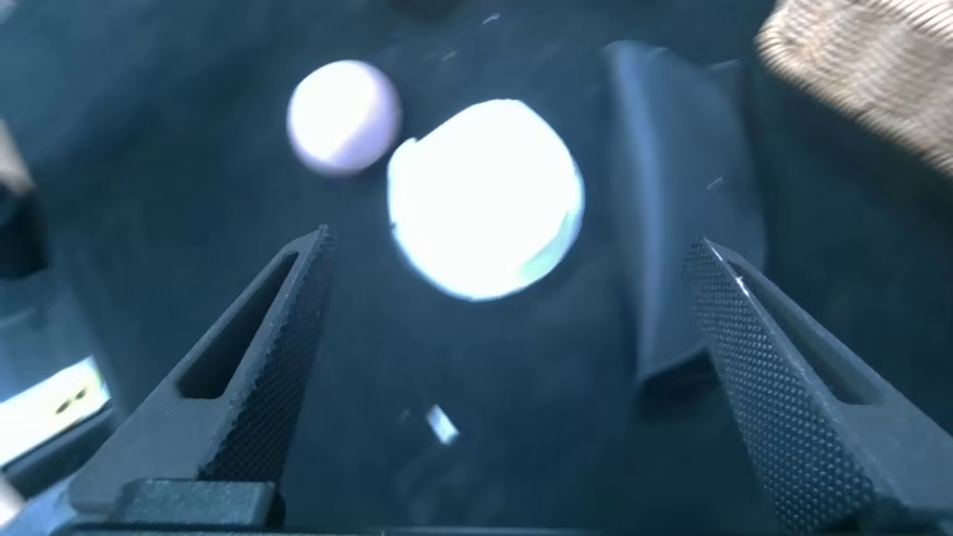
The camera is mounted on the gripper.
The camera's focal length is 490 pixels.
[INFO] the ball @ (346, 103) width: 7.3 centimeters
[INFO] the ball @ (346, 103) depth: 30.1 centimeters
